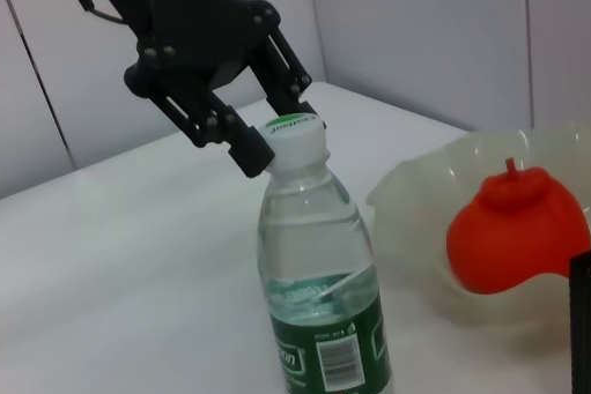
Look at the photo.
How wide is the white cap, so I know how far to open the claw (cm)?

2.6 cm

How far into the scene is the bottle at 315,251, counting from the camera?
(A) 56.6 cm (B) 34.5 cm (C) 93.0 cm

B

